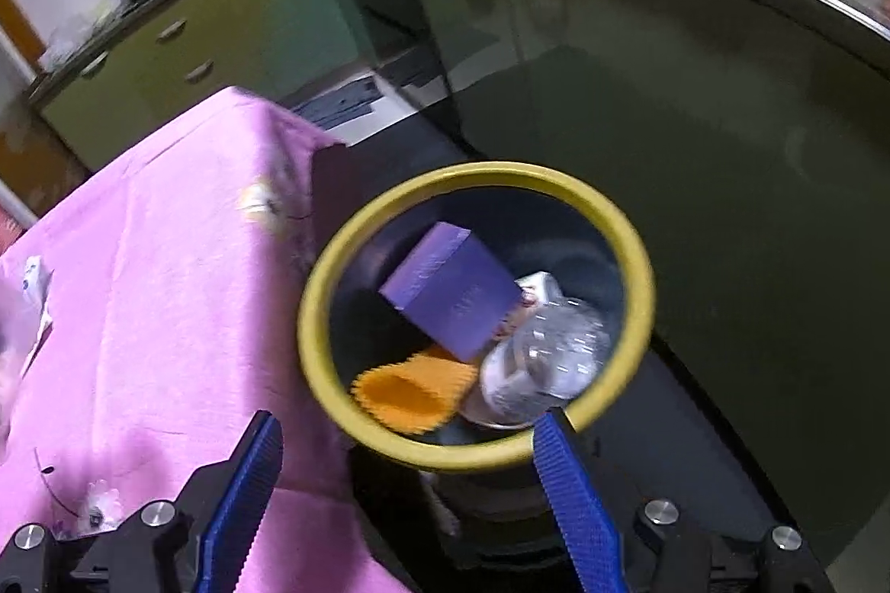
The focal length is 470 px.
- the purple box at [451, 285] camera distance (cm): 35.5
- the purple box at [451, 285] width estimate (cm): 9.3
